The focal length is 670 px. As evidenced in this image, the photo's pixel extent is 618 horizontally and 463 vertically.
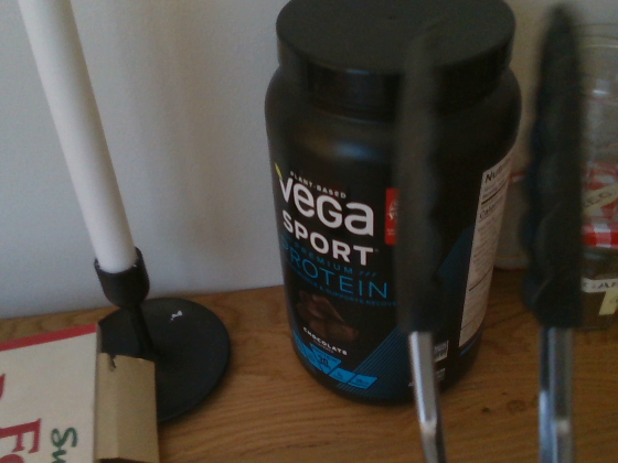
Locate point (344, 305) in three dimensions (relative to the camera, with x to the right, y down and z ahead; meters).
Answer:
(0.019, 0.040, 0.363)

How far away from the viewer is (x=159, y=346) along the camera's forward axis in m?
0.461

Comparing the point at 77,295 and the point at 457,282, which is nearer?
the point at 457,282

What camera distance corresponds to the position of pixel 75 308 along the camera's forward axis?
1.691 ft

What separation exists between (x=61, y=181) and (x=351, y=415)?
0.784 ft

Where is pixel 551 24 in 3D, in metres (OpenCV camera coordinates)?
(0.142, -0.122, 0.395)

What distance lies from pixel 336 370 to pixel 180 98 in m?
0.190

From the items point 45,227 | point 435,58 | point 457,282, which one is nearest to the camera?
point 435,58

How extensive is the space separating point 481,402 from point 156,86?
10.95 inches

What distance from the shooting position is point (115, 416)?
400 mm

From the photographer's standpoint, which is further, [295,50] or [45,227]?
[45,227]

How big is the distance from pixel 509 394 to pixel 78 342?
0.277m

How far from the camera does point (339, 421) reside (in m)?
0.419

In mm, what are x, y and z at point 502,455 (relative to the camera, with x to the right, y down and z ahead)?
(113, 131, 398)

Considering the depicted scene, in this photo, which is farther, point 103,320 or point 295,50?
point 103,320

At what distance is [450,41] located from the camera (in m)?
0.288

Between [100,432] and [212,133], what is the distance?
7.45 inches

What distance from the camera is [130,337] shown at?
46.1 centimetres

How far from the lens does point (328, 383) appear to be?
423 millimetres

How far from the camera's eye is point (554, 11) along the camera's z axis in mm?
392

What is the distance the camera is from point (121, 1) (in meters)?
0.358

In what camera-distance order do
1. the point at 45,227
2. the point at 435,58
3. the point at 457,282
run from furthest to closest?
the point at 45,227 → the point at 457,282 → the point at 435,58

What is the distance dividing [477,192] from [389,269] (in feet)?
0.190
